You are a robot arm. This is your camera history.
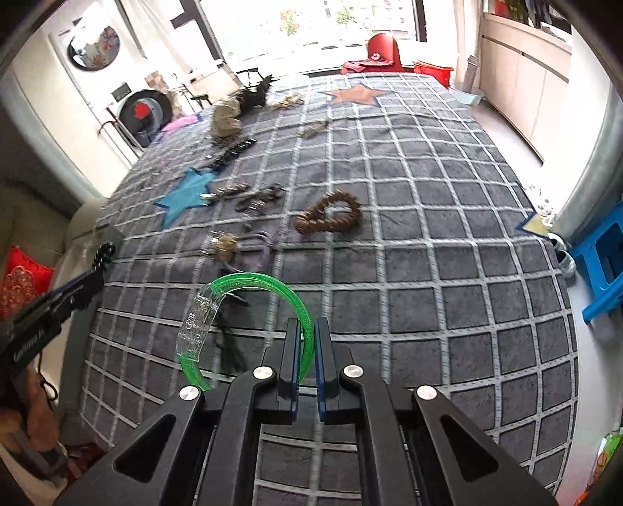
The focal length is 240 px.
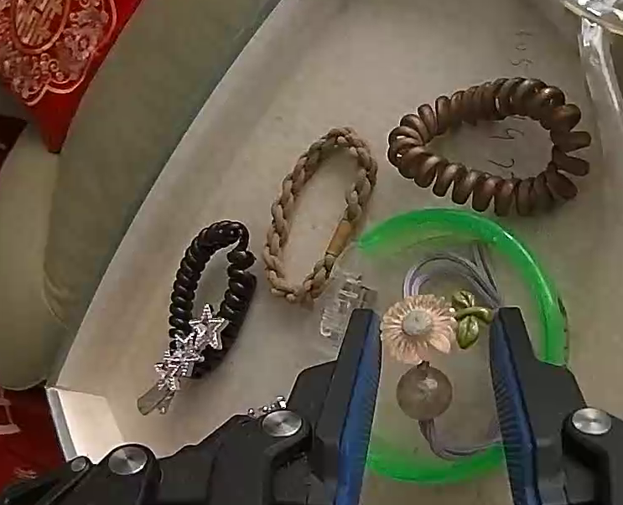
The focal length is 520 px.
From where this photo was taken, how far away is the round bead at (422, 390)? 134 millimeters from the camera.
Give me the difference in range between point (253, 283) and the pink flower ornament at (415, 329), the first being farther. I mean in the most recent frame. Point (253, 283) sits 70 millimeters further back.
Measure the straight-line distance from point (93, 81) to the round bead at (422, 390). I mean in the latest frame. That's roughly 745 millimeters.
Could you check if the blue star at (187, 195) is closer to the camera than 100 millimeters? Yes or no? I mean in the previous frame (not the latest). No.
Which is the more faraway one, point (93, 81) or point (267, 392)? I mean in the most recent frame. Point (93, 81) is further away.
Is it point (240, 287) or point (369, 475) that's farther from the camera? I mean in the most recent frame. Point (240, 287), it's more distant.
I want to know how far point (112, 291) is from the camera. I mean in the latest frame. 234 millimeters from the camera.
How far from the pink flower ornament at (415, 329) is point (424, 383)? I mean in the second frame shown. About 21 millimeters.
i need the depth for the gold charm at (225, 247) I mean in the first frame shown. It's roughly 216 millimeters from the lens.
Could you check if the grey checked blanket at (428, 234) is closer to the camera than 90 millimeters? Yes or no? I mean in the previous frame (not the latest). No.
